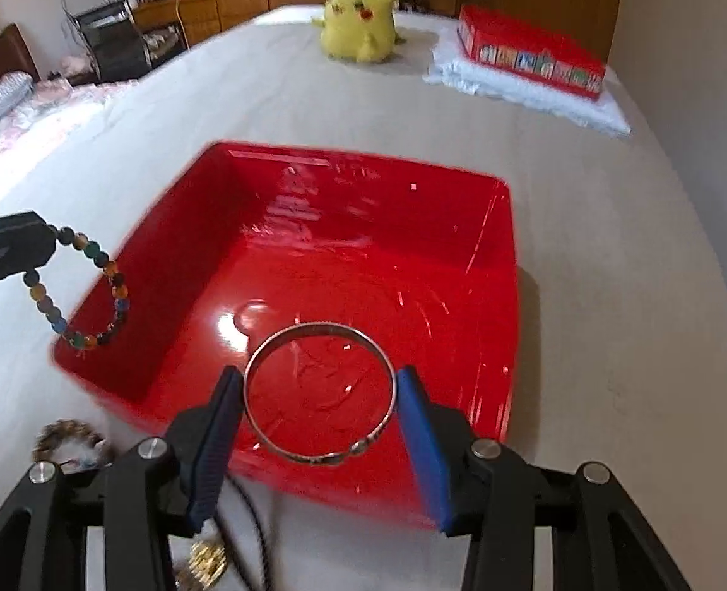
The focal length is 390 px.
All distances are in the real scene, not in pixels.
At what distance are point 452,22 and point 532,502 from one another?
3.522 ft

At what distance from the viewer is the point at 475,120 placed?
45.6 cm

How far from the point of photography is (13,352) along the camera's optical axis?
0.231 metres

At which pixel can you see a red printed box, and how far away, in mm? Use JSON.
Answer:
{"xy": [530, 47], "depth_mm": 482}

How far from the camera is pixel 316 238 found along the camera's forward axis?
1.038ft

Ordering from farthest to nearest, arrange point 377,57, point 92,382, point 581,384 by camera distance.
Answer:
1. point 377,57
2. point 581,384
3. point 92,382

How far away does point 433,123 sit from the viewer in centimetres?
44.2

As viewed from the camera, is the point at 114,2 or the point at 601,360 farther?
the point at 114,2

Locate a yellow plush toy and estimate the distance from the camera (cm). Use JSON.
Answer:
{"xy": [360, 19], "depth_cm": 48.8}

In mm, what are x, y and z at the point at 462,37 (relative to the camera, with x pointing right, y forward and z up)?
(198, 590, 474)

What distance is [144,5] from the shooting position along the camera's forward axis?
173.2 centimetres

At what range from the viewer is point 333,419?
0.227m

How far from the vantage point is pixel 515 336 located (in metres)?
0.183

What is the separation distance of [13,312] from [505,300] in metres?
0.415

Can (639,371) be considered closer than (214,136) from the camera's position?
Yes

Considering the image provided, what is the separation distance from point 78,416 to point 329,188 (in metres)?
0.264

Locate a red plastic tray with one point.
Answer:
[502, 271]

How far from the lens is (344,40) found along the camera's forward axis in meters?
0.531

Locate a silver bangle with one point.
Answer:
(319, 391)

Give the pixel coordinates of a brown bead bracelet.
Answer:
[66, 435]

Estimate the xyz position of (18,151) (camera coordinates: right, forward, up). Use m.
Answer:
(-1.487, 1.095, 0.626)

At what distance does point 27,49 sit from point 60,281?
8.693ft

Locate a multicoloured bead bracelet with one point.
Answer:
[91,297]
